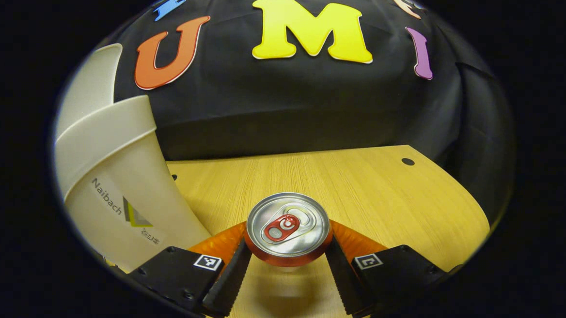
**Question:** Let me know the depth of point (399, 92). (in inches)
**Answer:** 14.1in.

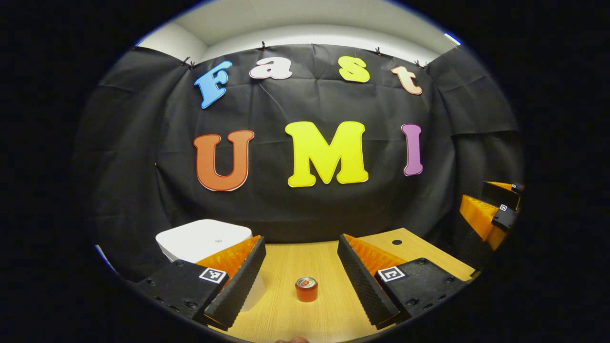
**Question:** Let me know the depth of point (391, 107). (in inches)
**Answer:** 23.9in.

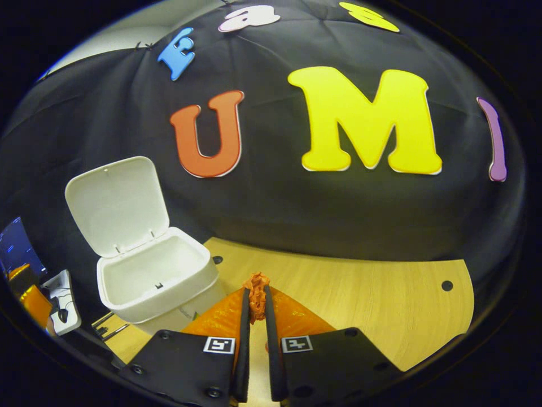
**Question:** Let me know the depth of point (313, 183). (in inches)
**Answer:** 15.5in.

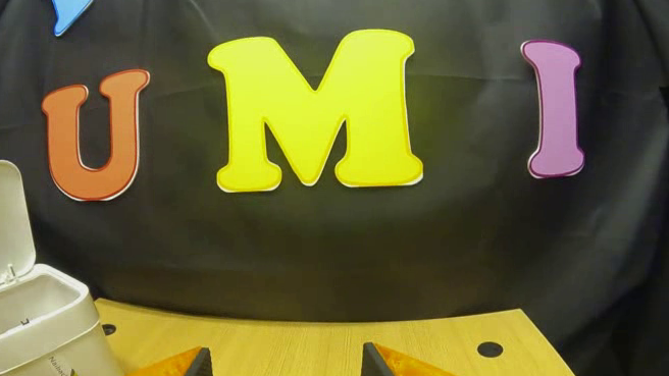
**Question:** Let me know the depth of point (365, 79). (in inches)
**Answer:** 20.8in.

